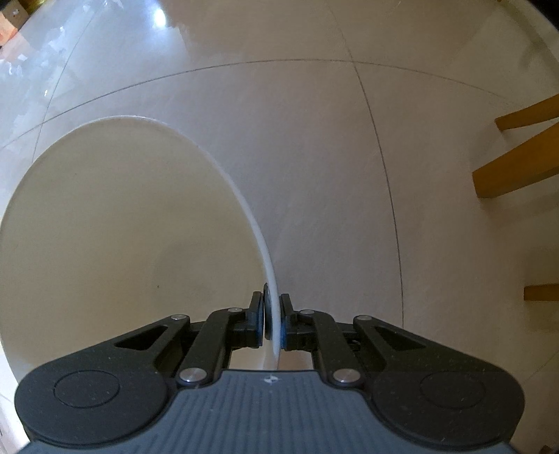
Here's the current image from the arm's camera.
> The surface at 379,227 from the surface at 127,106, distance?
21 inches
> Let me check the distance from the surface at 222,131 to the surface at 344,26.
16 inches
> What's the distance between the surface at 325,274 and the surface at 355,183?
6 inches
